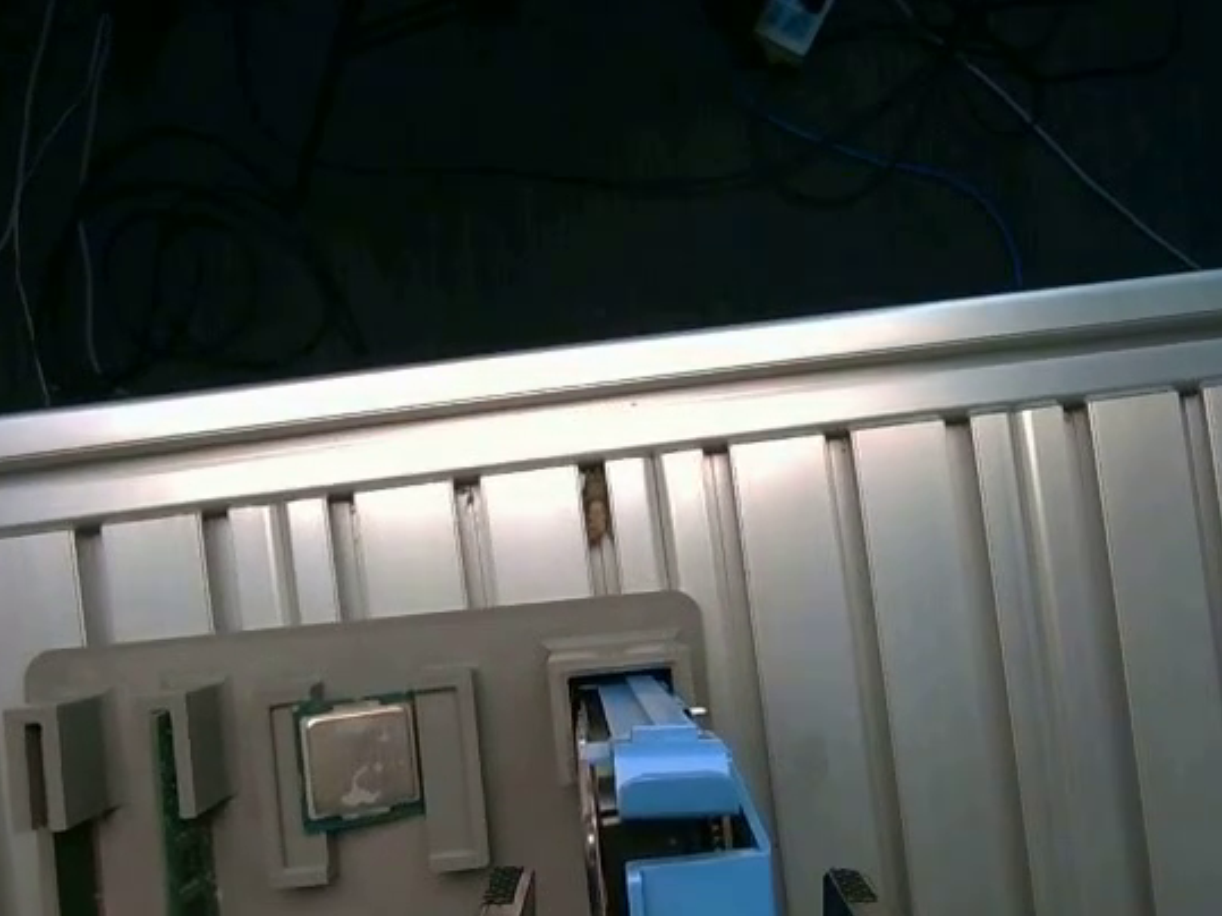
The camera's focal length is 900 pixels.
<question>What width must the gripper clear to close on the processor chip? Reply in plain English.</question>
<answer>My estimate is 3.3 cm.</answer>
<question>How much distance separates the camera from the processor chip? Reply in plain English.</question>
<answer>I'd estimate 26.5 cm.</answer>
